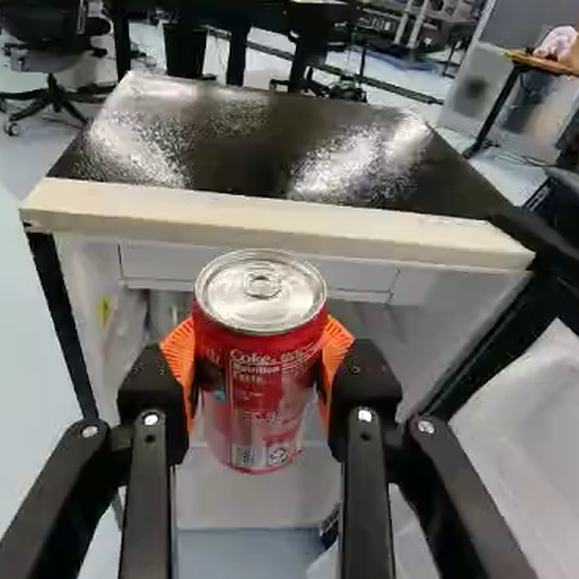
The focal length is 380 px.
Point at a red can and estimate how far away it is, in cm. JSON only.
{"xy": [260, 310], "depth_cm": 15.9}
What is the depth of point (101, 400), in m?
0.44
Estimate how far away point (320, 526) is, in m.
0.82
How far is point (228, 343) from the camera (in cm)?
15.5
